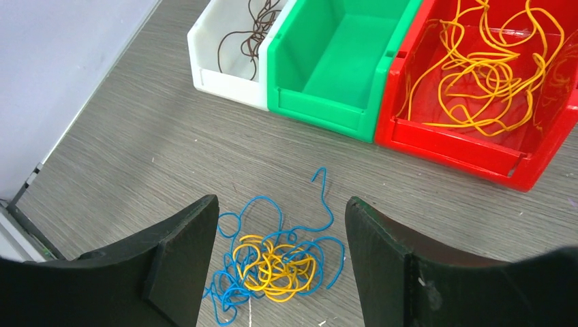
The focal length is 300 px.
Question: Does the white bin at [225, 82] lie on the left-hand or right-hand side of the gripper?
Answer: Left, as far as I can tell.

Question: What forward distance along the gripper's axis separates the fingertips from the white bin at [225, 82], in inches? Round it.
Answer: Around 9 in to go.

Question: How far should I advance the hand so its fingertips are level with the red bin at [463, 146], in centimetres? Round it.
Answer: About 7 cm along the axis.

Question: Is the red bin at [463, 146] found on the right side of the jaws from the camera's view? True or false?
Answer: True

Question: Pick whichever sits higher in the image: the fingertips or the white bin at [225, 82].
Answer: The white bin at [225, 82] is higher in the image.

